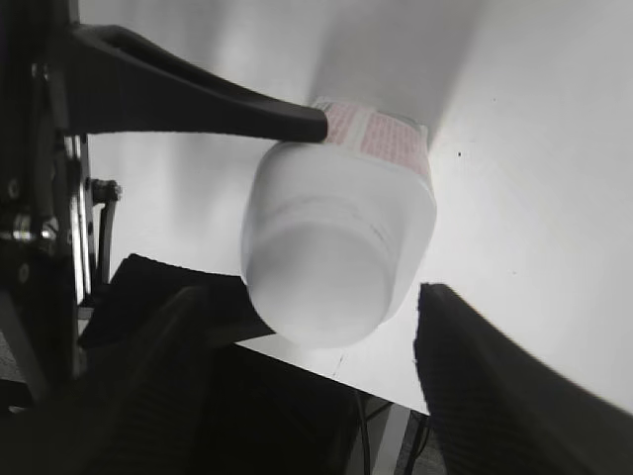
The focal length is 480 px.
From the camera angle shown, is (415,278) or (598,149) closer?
(598,149)

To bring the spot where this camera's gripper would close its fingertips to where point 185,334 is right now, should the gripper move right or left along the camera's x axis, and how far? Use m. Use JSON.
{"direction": "left", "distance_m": 0.026}

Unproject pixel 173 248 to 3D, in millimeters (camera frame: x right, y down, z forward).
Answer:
(-84, 17, 280)

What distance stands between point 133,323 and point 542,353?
8.34 inches

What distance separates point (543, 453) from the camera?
61 millimetres

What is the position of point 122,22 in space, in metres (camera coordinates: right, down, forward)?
(-0.094, -0.094, 0.233)

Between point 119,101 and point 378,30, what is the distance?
12.8 cm

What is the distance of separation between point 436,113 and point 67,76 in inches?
6.09

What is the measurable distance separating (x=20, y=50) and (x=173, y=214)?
0.513 feet

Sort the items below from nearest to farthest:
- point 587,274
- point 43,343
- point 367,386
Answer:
point 43,343
point 587,274
point 367,386

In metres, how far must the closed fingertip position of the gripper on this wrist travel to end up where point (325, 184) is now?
0.038

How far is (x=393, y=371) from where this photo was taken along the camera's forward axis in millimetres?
287

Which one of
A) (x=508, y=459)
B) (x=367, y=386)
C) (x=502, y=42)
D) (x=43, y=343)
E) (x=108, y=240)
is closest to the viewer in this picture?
(x=508, y=459)

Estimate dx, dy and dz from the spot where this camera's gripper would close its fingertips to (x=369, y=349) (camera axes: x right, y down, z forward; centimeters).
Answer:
(3.1, 5.1, 16.3)

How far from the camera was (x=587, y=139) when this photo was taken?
21.3 centimetres

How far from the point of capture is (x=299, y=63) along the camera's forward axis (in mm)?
224

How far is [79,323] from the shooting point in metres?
0.160

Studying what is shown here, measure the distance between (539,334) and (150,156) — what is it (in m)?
0.225

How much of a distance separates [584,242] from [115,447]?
0.742ft

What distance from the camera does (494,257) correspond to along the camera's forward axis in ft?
0.801

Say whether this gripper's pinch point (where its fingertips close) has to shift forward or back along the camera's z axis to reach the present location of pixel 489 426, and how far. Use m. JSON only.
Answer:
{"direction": "back", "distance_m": 0.042}

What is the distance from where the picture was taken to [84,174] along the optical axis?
14.9cm

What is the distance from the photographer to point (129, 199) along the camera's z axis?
272mm

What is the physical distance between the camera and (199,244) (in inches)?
10.84

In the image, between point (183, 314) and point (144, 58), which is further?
point (144, 58)

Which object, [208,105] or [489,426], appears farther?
[208,105]

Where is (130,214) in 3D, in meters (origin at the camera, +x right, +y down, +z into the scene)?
(-0.107, -0.003, 0.276)
